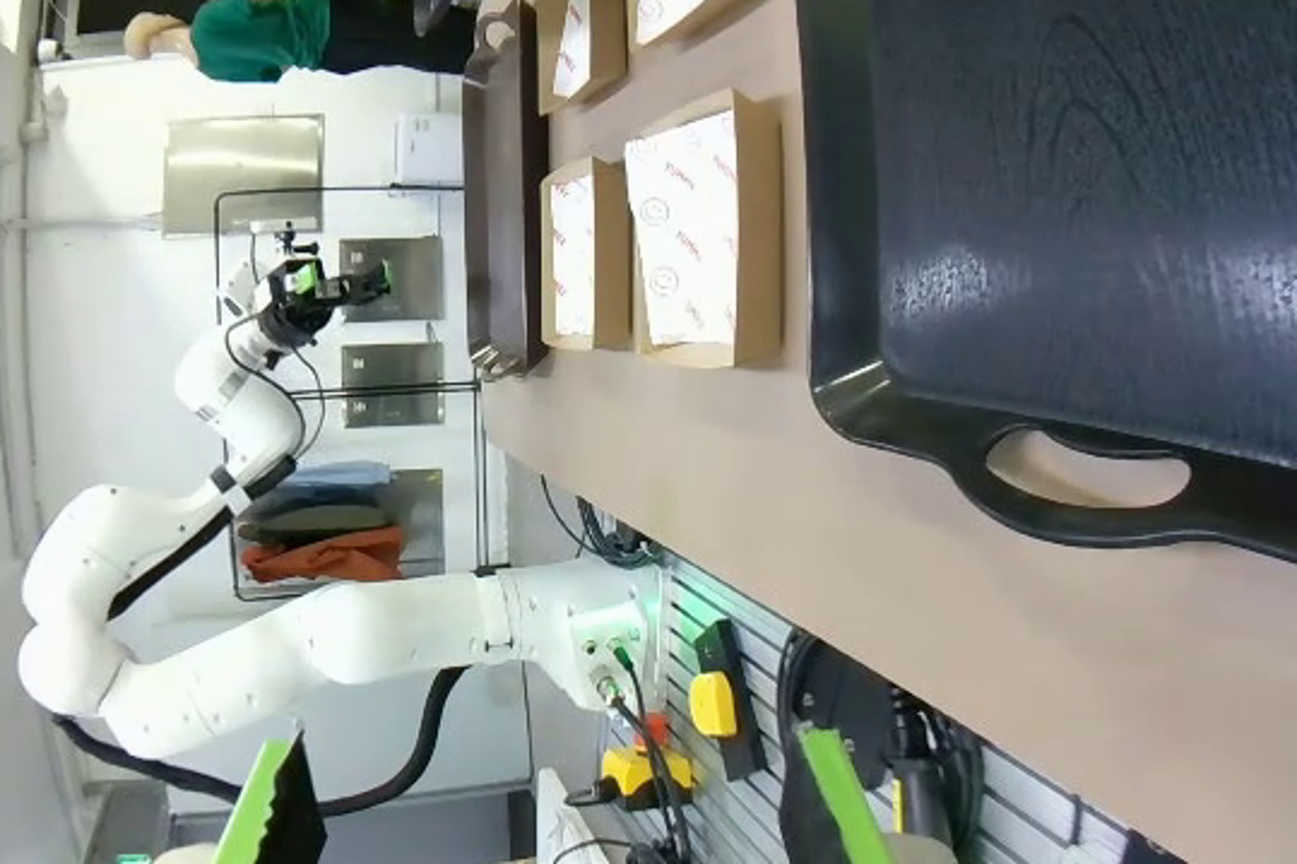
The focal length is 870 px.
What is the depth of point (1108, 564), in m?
0.240
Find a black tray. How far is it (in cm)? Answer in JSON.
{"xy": [1052, 92], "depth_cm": 23.2}
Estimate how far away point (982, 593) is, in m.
0.299
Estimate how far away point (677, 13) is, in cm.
45.0
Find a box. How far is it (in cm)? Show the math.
Location: (588, 193)
Opposite edges: (587, 160), (587, 347)
Apparent size = 347 - 160 = 187 px
Actual size ≈ 14.4 cm
Depth = focal length * actual size / apparent size = 870 * 14.4 / 187 = 67.0 cm
